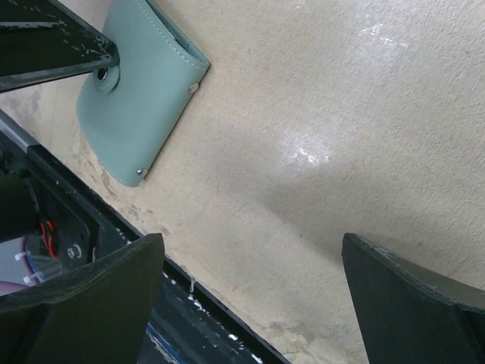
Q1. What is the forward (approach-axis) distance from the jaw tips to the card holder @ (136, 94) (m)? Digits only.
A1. 0.089

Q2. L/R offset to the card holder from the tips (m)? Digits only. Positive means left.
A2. 0.068

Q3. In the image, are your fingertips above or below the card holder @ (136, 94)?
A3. below

